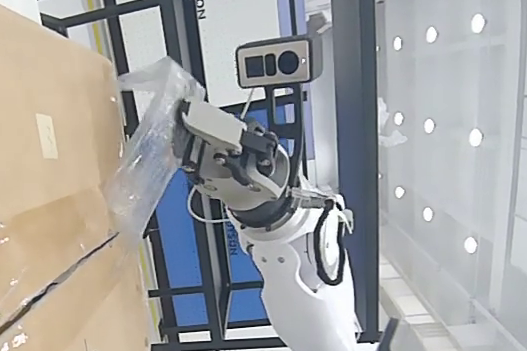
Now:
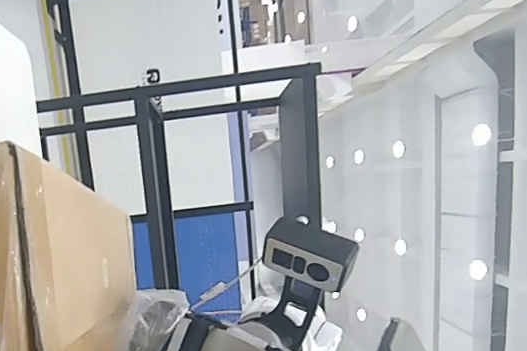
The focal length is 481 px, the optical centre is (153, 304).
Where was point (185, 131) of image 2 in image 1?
[224, 9]
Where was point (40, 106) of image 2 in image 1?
out of view
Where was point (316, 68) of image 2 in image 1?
out of view
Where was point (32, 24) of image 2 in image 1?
out of view
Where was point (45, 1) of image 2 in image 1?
out of view
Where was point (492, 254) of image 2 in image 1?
out of view
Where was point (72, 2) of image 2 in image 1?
out of view
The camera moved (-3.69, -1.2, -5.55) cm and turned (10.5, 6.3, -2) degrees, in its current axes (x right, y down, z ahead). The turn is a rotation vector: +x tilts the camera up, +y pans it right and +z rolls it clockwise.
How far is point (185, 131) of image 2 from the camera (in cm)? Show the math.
In image 1: (224, 9)
Lens distortion: too large to triangulate
Estimated depth ≈ 296.7 cm
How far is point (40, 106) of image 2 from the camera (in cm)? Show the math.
In image 1: out of view, so can't triangulate
Estimated depth ≈ 97.3 cm
